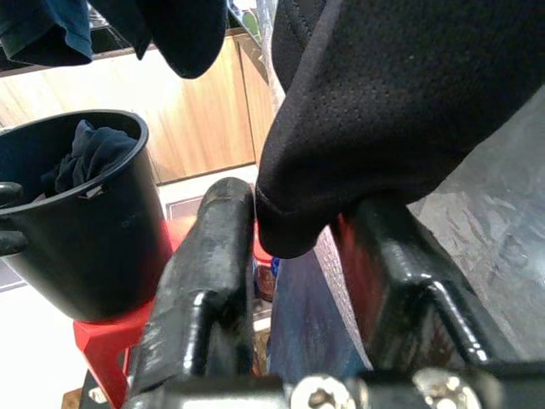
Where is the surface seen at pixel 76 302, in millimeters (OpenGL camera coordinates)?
(-286, -153, -501)

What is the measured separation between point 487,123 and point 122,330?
0.62 meters

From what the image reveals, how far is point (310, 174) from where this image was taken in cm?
6.9

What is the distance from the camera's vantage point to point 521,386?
0.05 m

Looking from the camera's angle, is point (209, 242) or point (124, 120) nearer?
point (209, 242)

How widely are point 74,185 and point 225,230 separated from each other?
0.53 meters

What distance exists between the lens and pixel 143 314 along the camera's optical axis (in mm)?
575

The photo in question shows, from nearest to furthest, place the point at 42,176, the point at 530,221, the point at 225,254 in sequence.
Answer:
the point at 225,254 → the point at 530,221 → the point at 42,176

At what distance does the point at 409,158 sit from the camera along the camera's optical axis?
2.59 inches

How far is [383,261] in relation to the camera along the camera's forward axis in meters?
0.06

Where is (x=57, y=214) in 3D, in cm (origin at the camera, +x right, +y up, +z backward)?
(-25.1, -1.8, -40.0)

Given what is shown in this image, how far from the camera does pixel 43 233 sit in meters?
0.41

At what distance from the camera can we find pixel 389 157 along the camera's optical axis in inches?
2.57

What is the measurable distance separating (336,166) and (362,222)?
12mm

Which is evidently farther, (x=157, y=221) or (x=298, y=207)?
(x=157, y=221)

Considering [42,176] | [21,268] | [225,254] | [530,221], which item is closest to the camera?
[225,254]

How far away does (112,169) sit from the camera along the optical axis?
0.45 metres

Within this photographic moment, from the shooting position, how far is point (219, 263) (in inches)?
2.32

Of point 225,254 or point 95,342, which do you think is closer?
point 225,254

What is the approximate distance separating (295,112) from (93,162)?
1.631 ft

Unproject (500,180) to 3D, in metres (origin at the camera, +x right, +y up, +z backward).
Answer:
(0.065, 0.005, -0.096)

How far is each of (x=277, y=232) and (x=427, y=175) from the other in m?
0.04

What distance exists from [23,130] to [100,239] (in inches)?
11.25
